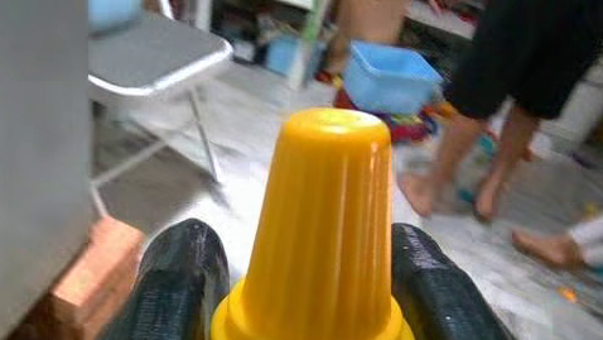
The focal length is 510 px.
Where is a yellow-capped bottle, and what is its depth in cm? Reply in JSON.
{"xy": [305, 336], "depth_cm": 6.1}
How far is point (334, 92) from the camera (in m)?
1.879
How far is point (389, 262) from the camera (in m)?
0.065
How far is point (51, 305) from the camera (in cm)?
81.1
